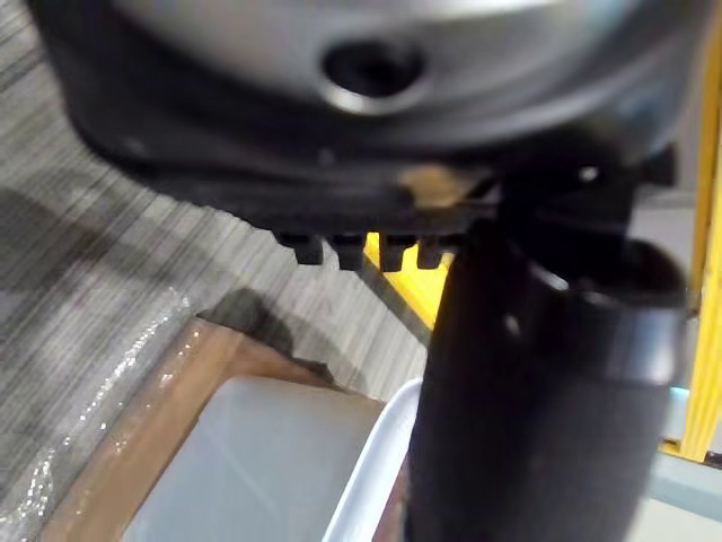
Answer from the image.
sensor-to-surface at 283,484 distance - 0.309 m
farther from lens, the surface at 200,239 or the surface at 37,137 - the surface at 200,239
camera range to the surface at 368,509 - 0.255 m
